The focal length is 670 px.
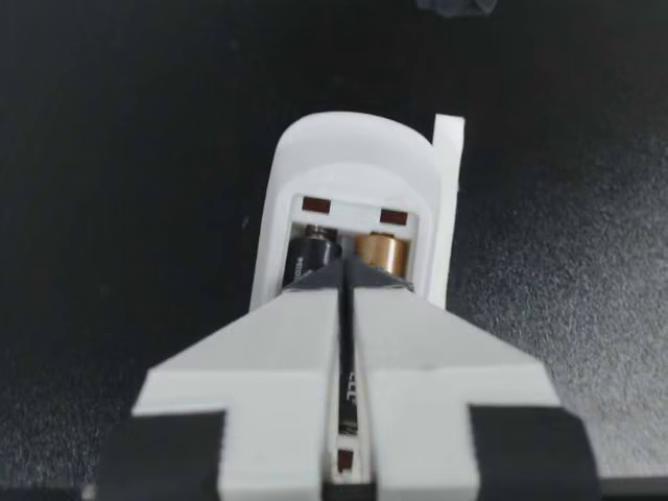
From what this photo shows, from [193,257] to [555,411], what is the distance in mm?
141

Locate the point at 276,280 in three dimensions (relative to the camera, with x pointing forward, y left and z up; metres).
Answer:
(0.146, 0.017, -0.007)

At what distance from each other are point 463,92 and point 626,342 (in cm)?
8.7

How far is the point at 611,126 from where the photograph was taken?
0.648 feet

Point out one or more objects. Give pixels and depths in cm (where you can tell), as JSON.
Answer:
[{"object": "flat white strip", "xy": [448, 199]}, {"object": "black battery", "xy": [311, 251], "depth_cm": 14.4}, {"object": "gold-ended battery", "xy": [378, 251], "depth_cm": 14.5}]

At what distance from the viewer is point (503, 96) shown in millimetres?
196

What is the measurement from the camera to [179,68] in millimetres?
192

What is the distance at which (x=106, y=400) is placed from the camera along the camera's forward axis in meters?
0.181

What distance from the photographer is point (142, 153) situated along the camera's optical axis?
189mm

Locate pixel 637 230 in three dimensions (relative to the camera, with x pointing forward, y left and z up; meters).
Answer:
(0.195, -0.083, 0.005)

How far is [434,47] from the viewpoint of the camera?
0.645 feet

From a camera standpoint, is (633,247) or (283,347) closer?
(283,347)

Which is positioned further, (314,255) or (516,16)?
(516,16)

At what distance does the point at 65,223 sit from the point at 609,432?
164 millimetres

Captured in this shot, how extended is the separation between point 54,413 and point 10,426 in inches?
0.47

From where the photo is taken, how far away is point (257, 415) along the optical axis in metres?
0.061

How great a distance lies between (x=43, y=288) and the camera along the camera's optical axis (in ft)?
0.601

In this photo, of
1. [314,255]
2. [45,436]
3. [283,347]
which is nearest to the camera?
[283,347]
